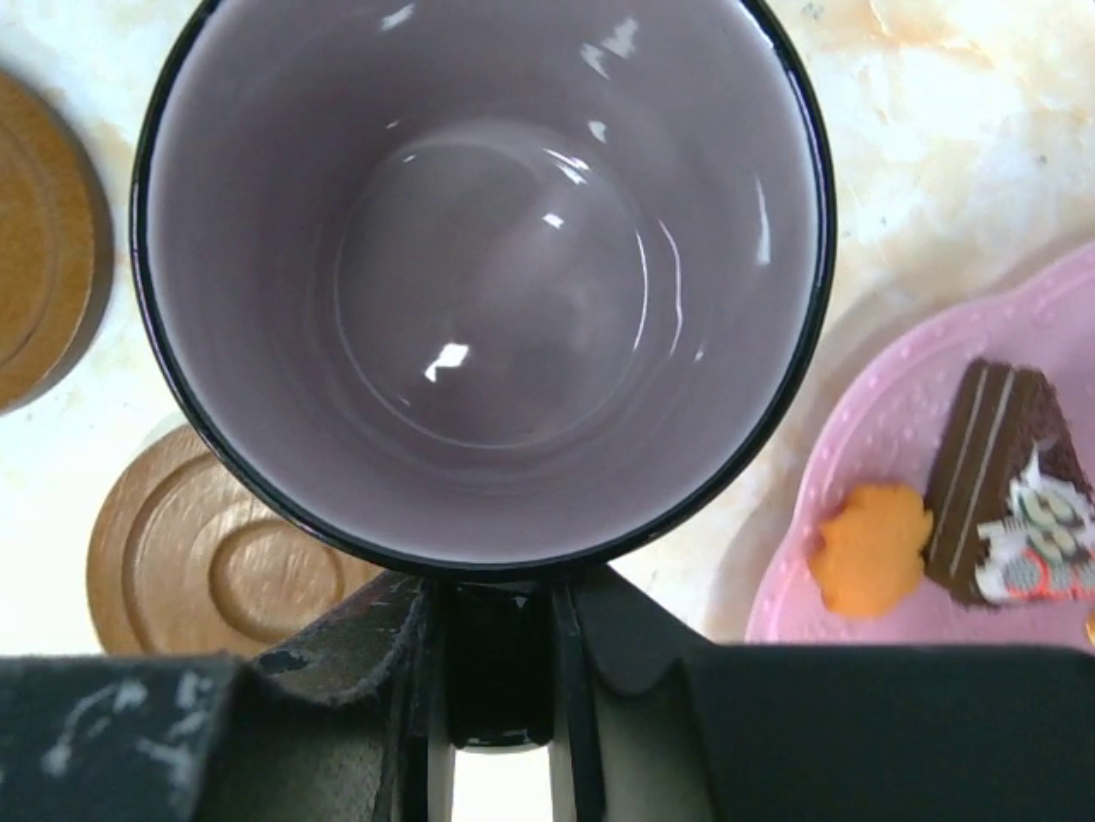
Question: Please estimate the real-world length of the brown cake slice, taking its longest visible dimension.
Options: 28 centimetres | 3 centimetres | 6 centimetres | 13 centimetres
Answer: 6 centimetres

Question: What's the camera's distance to the brown cake slice?
Options: 20 centimetres | 14 centimetres | 42 centimetres | 29 centimetres
Answer: 20 centimetres

